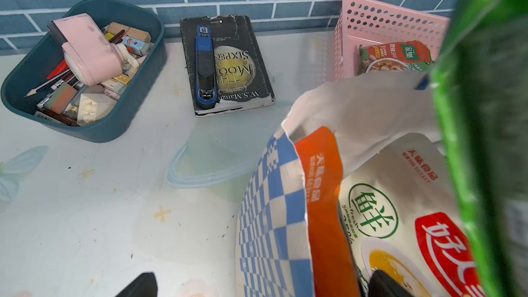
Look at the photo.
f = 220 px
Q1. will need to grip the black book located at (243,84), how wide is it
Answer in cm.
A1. 14.7 cm.

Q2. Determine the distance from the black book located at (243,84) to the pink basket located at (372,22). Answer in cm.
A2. 33.5 cm.

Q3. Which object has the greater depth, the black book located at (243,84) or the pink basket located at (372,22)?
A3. The pink basket.

